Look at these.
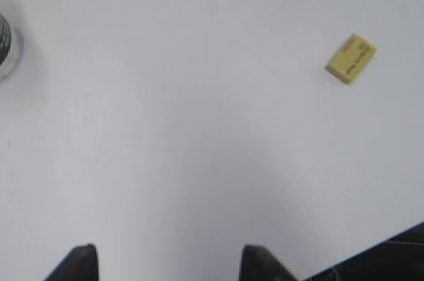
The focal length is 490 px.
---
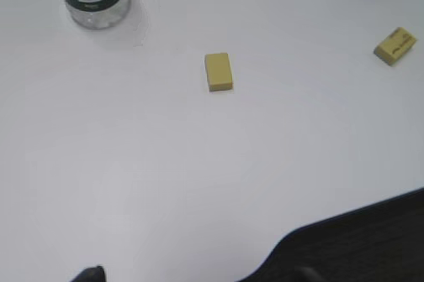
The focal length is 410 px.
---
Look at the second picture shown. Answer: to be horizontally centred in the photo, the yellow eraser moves left.
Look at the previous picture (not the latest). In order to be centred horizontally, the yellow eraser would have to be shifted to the left.
